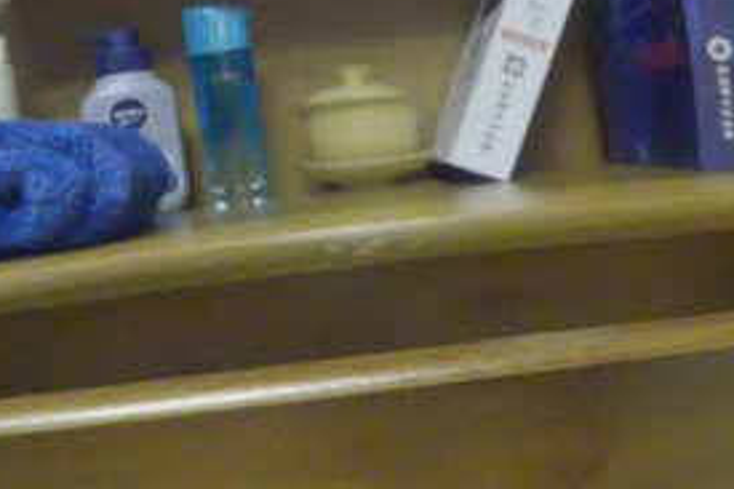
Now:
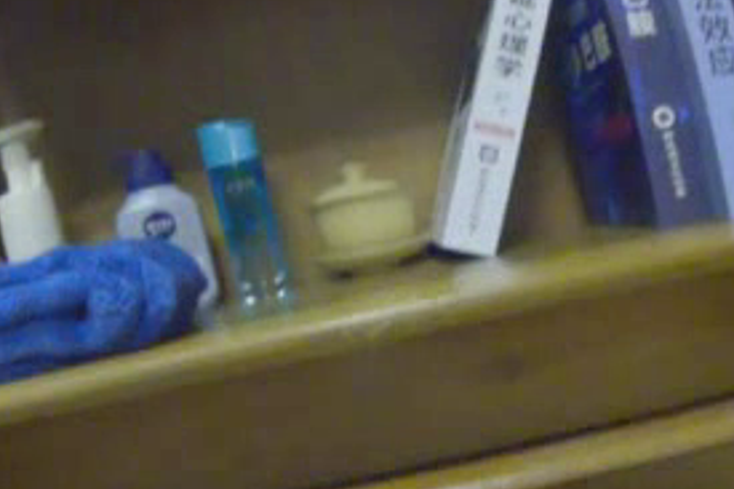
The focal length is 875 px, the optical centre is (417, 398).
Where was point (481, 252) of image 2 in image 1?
[493, 175]
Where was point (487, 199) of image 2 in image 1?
[506, 116]
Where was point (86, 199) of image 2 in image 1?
[52, 83]
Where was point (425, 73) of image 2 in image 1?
out of view
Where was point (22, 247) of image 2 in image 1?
out of view
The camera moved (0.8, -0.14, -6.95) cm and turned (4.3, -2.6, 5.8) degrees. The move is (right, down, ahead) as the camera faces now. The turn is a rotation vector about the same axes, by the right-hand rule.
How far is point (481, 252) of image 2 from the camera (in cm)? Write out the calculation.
Same point in image 1: (493, 175)
Lens distortion: too large to triangulate
Estimated depth ≈ 51.6 cm
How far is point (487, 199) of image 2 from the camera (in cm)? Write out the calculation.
Same point in image 1: (506, 116)
Lens distortion: too large to triangulate
Estimated depth ≈ 50.8 cm
